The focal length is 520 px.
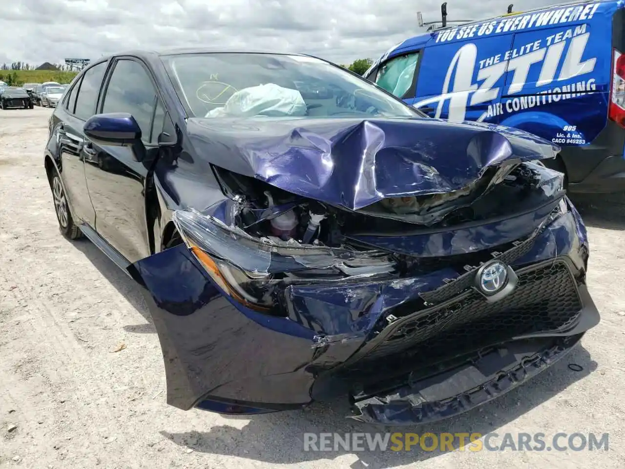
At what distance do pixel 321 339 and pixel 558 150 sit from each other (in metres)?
1.52

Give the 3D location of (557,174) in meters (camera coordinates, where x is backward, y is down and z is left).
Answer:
(-2.57, -0.30, -1.21)

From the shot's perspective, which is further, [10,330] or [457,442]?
[10,330]

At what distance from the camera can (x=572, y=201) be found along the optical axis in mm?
5758

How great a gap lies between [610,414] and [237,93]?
2.37m

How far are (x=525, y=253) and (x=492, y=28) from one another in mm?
3992

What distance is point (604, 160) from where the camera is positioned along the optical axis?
4430 mm

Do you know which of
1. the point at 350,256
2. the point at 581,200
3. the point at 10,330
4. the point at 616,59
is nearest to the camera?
the point at 350,256

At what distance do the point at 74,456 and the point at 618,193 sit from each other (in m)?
6.11

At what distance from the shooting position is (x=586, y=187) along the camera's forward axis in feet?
15.2

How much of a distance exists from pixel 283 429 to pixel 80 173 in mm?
2451

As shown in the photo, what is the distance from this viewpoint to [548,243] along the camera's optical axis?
2152 mm

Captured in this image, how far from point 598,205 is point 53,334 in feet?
17.4

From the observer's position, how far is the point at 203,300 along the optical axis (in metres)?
1.84

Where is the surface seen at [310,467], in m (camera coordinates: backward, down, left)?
(-1.95, 0.87, 0.01)

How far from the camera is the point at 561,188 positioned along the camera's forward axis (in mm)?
2436

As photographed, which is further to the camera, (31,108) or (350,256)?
(31,108)

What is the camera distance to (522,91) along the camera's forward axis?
497cm

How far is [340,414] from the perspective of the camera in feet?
7.34

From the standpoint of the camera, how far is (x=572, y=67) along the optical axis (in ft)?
15.0

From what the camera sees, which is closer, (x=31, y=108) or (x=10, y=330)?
(x=10, y=330)

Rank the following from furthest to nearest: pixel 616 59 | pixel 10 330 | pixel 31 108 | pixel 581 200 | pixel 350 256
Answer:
pixel 31 108
pixel 581 200
pixel 616 59
pixel 10 330
pixel 350 256

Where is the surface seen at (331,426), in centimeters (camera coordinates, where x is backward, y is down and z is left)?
(-216, 80, -8)
